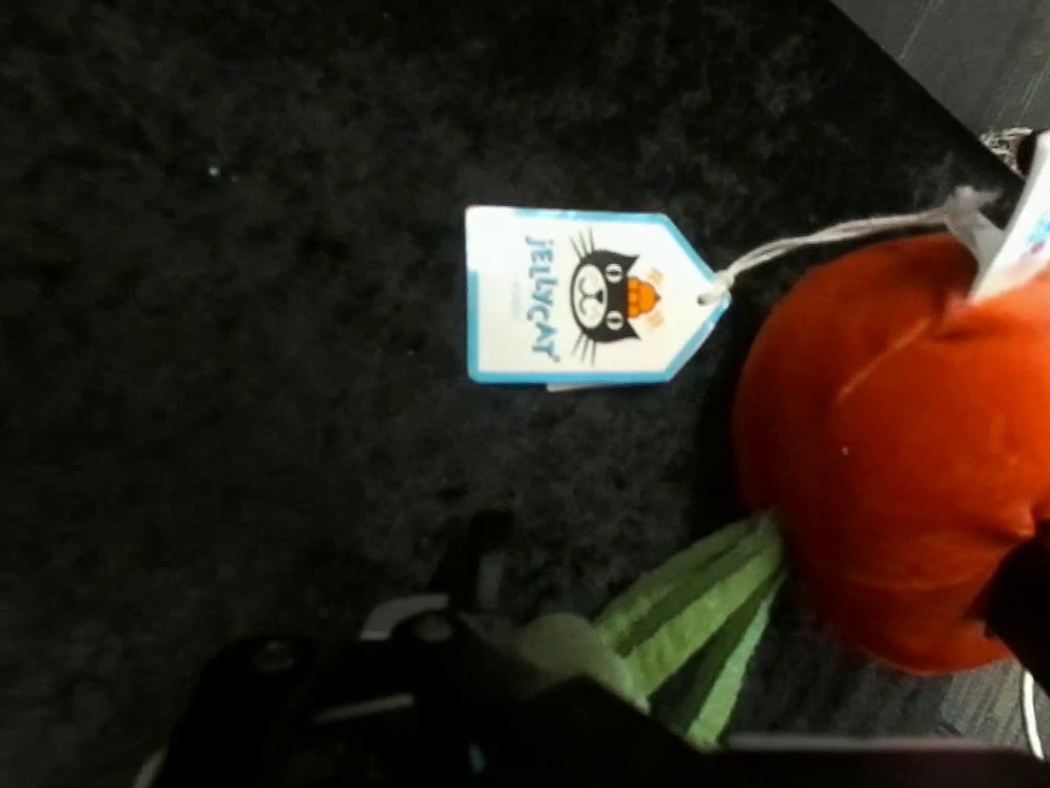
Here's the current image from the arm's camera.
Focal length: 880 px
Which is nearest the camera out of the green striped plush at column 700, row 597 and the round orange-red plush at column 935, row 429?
The closer one is the round orange-red plush.
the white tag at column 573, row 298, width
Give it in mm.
The white tag at column 573, row 298: about 35 mm.
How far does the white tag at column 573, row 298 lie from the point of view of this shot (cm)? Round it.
18 cm from the camera.
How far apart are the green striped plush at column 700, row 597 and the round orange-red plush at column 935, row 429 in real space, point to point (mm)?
Somewhere around 58 mm.
